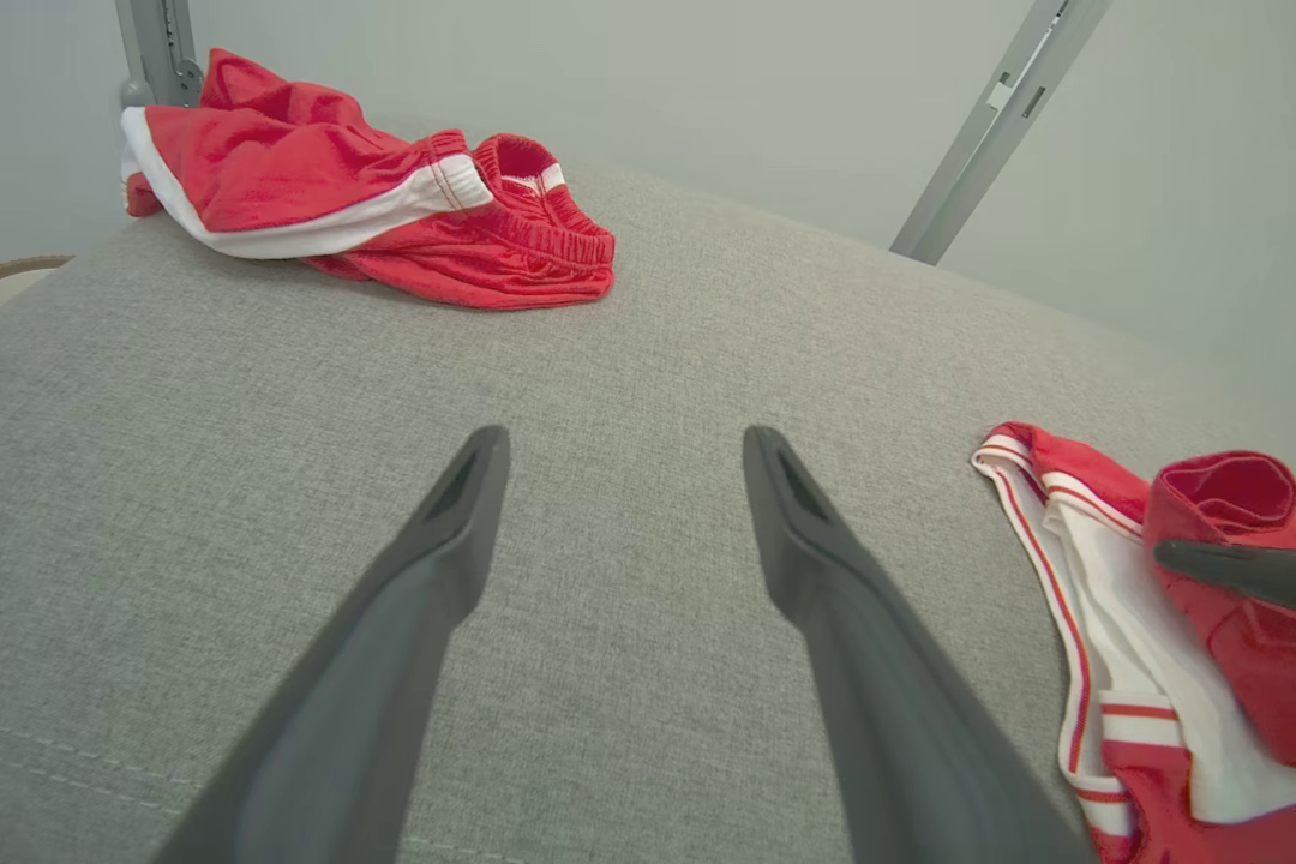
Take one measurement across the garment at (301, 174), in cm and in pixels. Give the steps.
Real size ≈ 26.2 cm
Edge pixels: (122, 122), (611, 264)
Apparent size = √((611 - 122)² + (264 - 122)²) = 509 px
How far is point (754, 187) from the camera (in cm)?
77.0
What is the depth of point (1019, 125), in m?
0.683
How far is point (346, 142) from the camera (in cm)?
27.6
